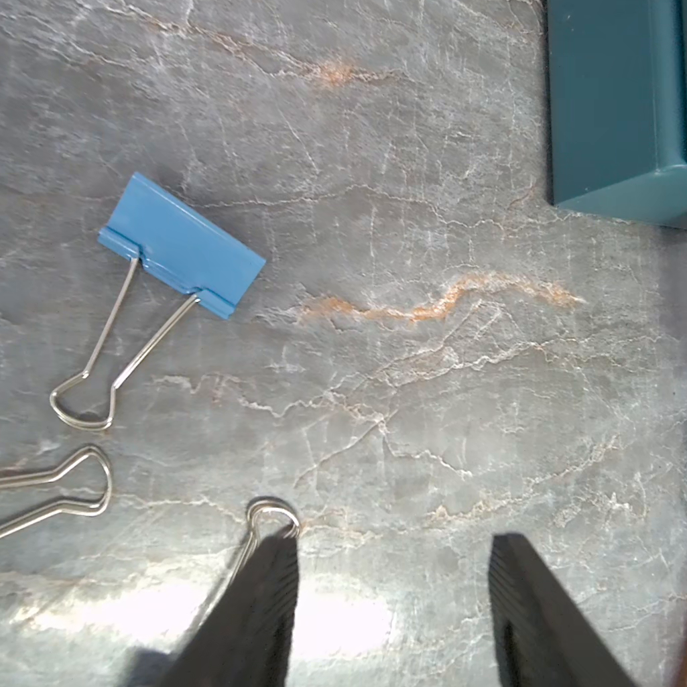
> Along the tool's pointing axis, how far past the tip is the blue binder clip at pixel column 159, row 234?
9.0 centimeters.
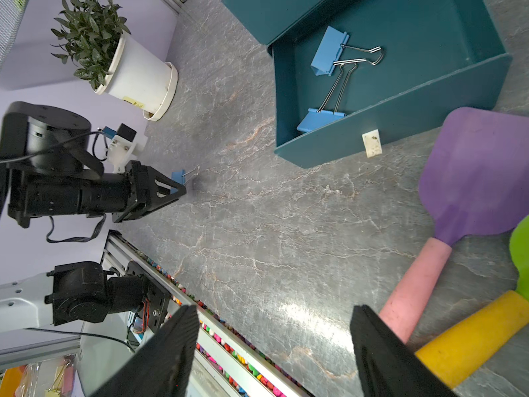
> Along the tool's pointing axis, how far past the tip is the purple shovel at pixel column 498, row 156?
9.9 centimeters.
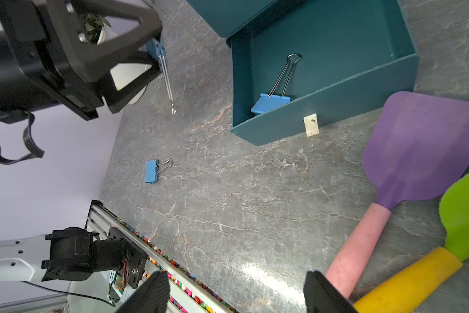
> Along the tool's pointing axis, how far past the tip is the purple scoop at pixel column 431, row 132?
10.8 centimeters.
